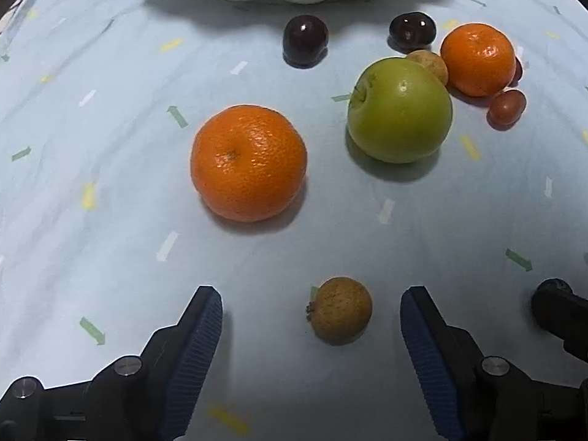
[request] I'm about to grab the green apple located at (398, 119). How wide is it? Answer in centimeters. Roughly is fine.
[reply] 5 cm wide.
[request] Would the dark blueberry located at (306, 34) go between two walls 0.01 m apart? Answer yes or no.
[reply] no
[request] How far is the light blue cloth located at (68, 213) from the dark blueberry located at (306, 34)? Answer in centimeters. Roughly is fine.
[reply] Somewhere around 16 cm.
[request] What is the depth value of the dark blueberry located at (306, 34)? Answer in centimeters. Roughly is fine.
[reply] About 20 cm.
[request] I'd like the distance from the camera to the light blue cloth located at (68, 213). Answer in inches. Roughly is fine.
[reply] Approximately 6 in.
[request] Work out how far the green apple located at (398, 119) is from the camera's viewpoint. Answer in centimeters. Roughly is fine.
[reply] It's about 15 cm away.
